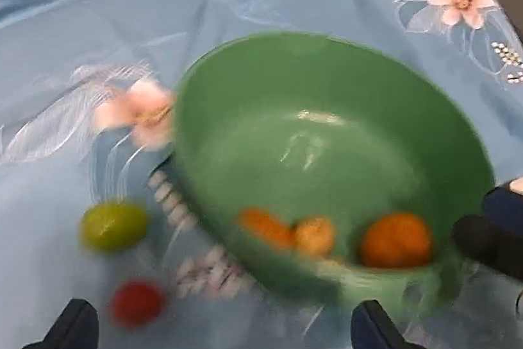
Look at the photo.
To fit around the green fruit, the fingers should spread 4.1 cm.
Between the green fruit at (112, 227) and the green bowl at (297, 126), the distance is 16.9 cm.
